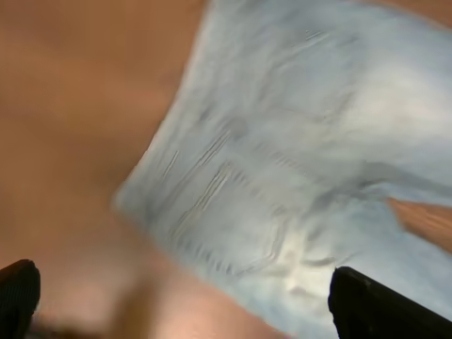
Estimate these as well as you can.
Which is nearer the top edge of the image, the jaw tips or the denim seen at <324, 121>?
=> The denim seen at <324, 121>
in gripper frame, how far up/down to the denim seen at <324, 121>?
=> Down: 5.3cm
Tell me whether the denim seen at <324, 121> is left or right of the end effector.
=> Right
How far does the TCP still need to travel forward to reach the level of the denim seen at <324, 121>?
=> About 33.6cm
